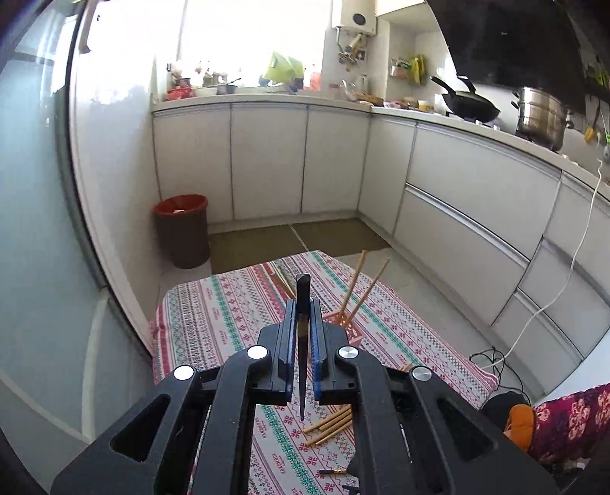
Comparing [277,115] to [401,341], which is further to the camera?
[277,115]

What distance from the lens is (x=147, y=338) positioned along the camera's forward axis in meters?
0.406

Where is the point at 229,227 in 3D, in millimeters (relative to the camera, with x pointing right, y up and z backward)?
(-441, 119, -1332)

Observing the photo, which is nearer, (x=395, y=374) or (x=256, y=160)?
(x=395, y=374)

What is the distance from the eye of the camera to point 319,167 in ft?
4.310

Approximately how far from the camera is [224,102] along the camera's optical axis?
0.943 m

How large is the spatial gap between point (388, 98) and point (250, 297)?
1.677m

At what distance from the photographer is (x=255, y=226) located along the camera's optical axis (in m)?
1.401

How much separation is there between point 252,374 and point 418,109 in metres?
1.752

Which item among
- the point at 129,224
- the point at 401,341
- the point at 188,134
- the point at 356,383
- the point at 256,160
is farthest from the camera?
the point at 256,160

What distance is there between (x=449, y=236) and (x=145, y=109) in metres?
1.446

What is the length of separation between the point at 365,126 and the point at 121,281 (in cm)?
140.4

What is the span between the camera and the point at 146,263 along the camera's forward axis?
76.9cm

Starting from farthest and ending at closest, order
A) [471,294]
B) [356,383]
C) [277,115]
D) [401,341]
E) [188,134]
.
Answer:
[277,115]
[188,134]
[471,294]
[401,341]
[356,383]

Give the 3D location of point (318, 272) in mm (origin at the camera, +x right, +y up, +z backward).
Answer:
(37, -71, -668)

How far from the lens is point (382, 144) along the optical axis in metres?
1.207

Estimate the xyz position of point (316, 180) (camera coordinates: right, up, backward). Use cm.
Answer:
(6.6, 39.3, -135.7)

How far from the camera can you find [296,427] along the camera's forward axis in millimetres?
308

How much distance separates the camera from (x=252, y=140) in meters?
1.101

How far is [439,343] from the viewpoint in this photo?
462mm

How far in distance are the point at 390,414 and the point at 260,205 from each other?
1.336 m

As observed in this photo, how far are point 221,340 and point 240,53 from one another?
1824 mm

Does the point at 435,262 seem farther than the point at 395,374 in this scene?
Yes
